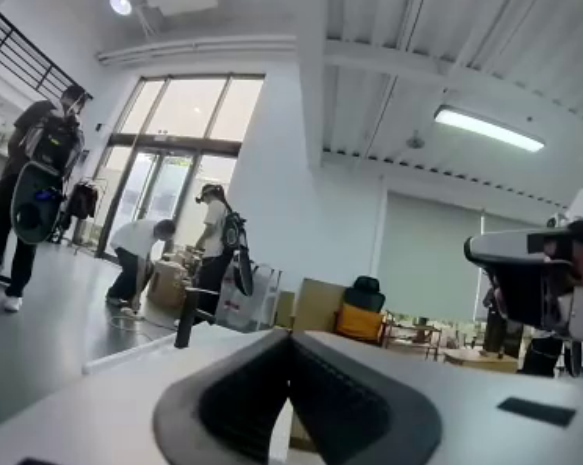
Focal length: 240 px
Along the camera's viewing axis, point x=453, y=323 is 3.084 m out.
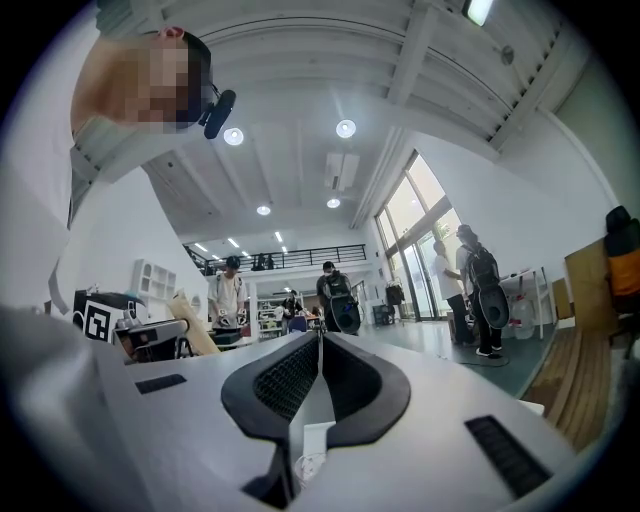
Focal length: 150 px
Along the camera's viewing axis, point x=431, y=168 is 2.647 m out.
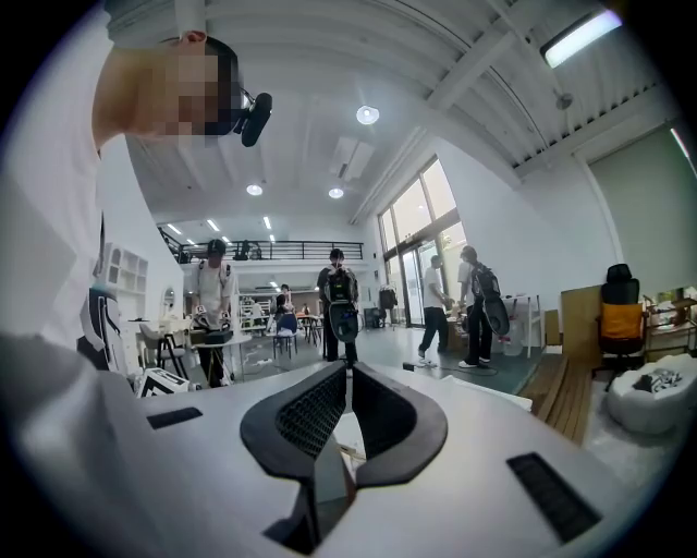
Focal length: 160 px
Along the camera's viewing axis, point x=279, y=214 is 6.264 m out.
